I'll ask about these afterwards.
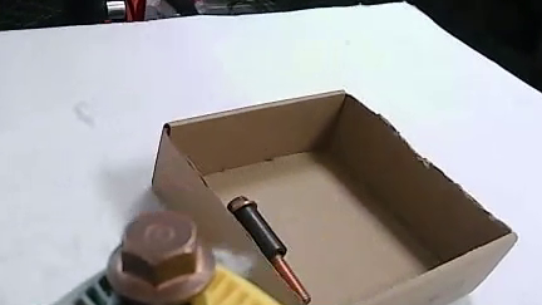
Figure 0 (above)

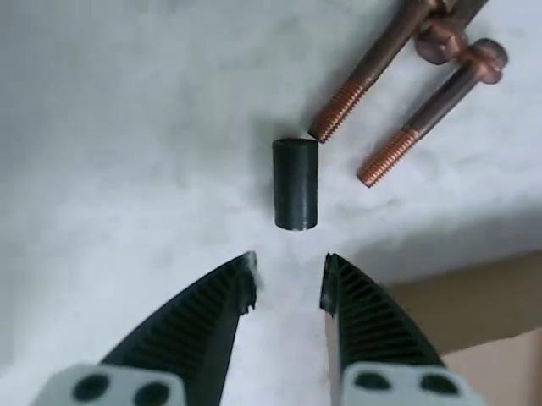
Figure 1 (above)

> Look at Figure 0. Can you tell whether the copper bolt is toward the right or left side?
left
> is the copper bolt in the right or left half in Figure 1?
right
